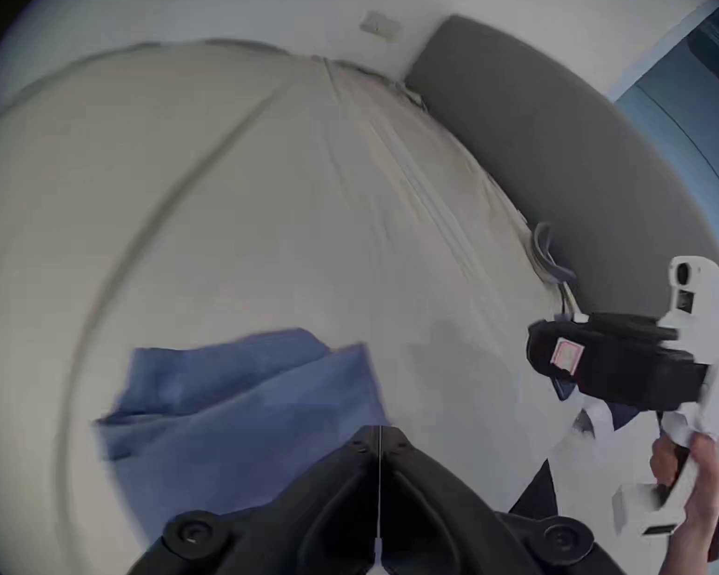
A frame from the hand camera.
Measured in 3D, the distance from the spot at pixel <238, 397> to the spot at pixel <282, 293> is 11 cm.
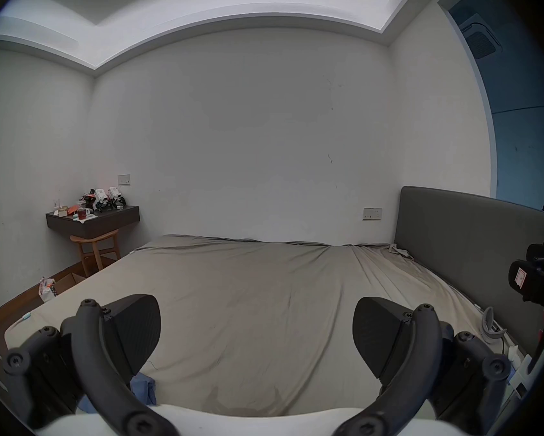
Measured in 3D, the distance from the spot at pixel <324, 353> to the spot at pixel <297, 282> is 42 cm.
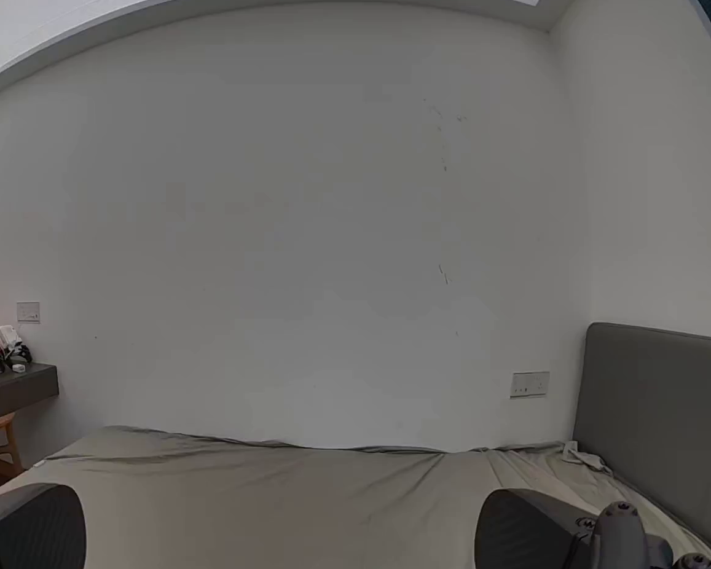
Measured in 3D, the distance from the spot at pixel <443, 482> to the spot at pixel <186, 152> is 148 cm.
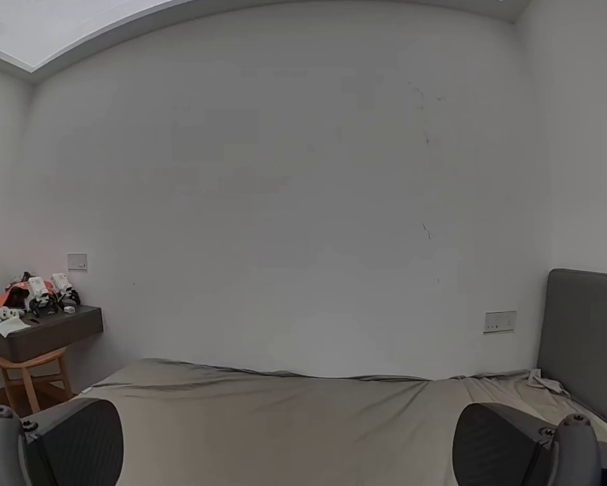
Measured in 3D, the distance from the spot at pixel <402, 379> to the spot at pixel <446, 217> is 73 cm.
